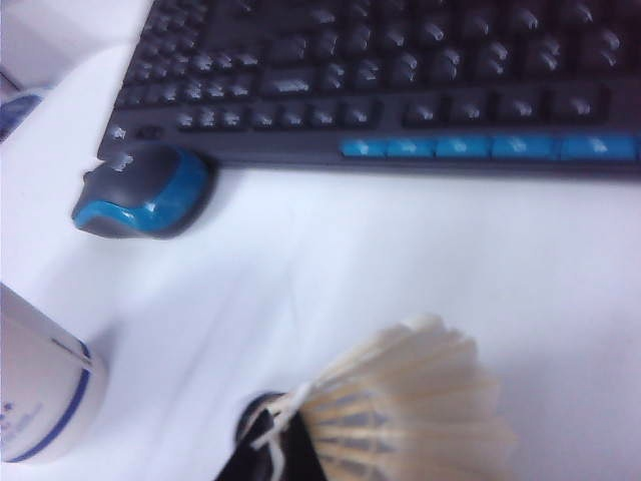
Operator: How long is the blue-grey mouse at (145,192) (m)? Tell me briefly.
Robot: Maybe 0.073m.
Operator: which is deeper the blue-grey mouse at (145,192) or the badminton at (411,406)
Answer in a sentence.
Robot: I'd go with the blue-grey mouse.
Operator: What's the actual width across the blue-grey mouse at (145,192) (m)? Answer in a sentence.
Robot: That'd be about 0.050m.
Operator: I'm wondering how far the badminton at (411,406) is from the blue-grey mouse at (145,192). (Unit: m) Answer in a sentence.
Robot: I get 0.176m.
